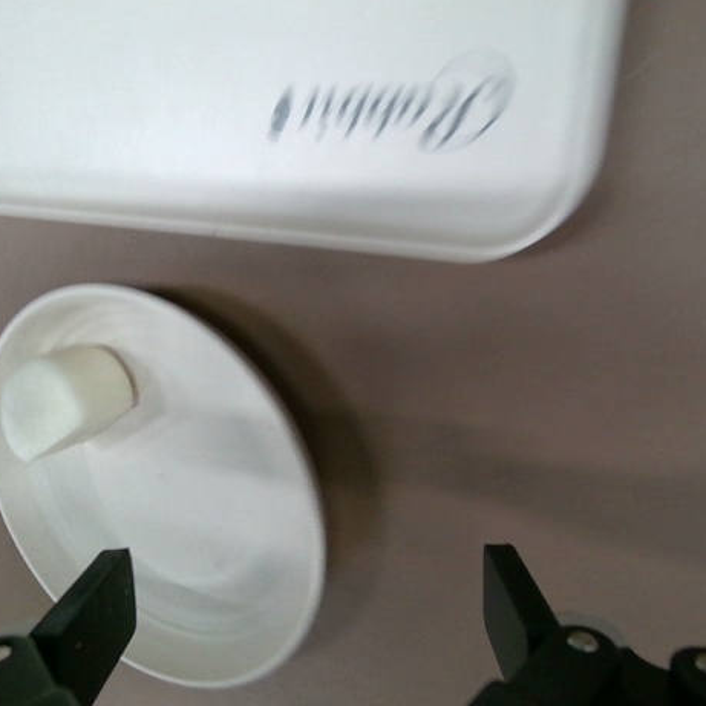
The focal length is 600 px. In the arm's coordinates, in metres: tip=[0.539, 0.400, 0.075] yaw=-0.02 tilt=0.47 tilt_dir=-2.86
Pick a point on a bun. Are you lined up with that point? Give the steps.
Bun: at (69, 400)
Where the gripper would land: (406, 446)
Offset right in the picture ≈ -0.137 m
Offset up in the picture ≈ 0.013 m
Picture right, in the arm's axes = (cos(yaw), sin(yaw)) = (cos(-0.02), sin(-0.02)) = (1.000, -0.020)
Picture up, in the arm's axes = (-sin(yaw), cos(yaw)) = (0.020, 1.000)
Move = offset right × picture right + offset up × picture up = -0.137 × (1.000, -0.020) + 0.013 × (0.020, 1.000) = (-0.137, 0.016) m
New position = tip + move = (0.539, 0.400) + (-0.137, 0.016) = (0.402, 0.416) m
Length of the move = √((-0.137)² + 0.016²) = 0.138 m
Lined up (within 0.02 m)? 0.138 ≥ 0.02, so no
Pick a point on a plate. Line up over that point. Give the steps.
Plate: at (192, 522)
Where the gripper would land: (406, 446)
Offset right in the picture ≈ -0.104 m
Offset up in the picture ≈ -0.054 m
Picture right, in the arm's axes = (cos(yaw), sin(yaw)) = (cos(-0.02), sin(-0.02)) = (1.000, -0.020)
Picture up, in the arm's axes = (-sin(yaw), cos(yaw)) = (0.020, 1.000)
Move = offset right × picture right + offset up × picture up = -0.104 × (1.000, -0.020) + (-0.054) × (0.020, 1.000) = (-0.105, -0.052) m
New position = tip + move = (0.539, 0.400) + (-0.105, -0.052) = (0.434, 0.348) m
Length of the move = √((-0.105)² + (-0.052)²) = 0.117 m
Lined up before moving (within 0.02 m)? 0.117 ≥ 0.02, so no
